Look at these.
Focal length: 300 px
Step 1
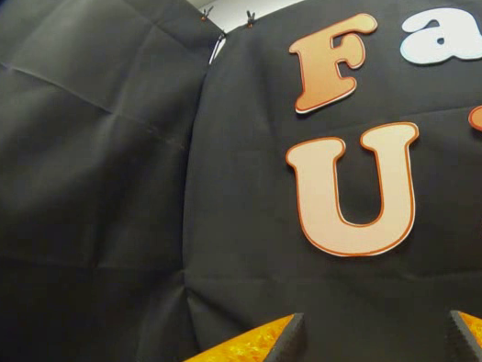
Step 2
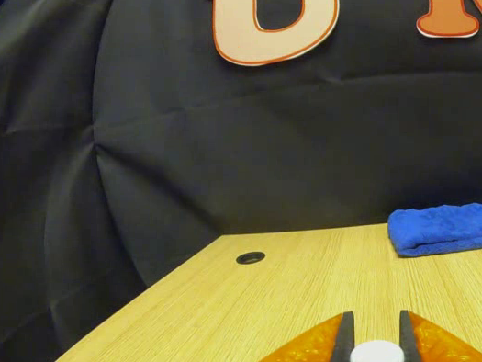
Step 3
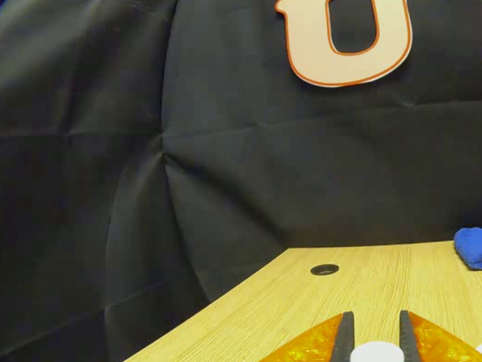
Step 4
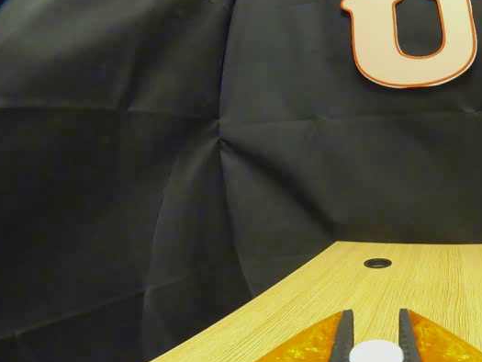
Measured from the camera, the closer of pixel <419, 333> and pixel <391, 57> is pixel <419, 333>.
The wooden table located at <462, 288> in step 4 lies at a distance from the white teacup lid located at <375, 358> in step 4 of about 39.2 cm.
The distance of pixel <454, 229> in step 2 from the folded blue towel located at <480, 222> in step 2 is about 5.4 cm.
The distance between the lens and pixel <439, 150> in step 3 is 47.8 cm.
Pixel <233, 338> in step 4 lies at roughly 30.4 cm from the camera.
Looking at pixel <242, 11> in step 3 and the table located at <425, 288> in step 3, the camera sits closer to the table located at <425, 288> in step 3.
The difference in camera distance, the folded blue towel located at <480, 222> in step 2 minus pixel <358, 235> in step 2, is -19.0 cm.
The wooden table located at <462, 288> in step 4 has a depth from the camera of 32.9 cm.
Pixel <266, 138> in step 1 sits 81.4 cm from the camera.
